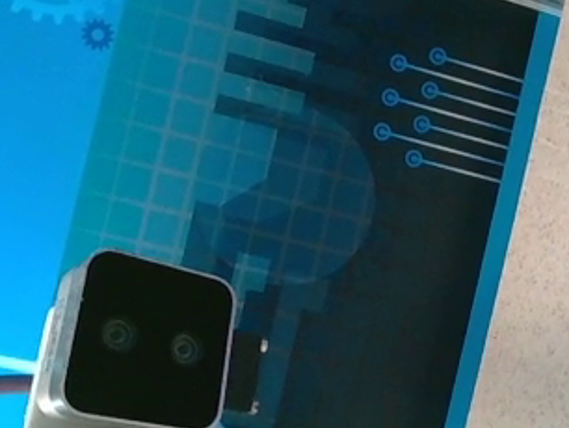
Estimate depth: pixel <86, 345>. 17.9cm.
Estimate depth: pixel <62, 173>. 72.0cm.
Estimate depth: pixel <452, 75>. 76.5cm.
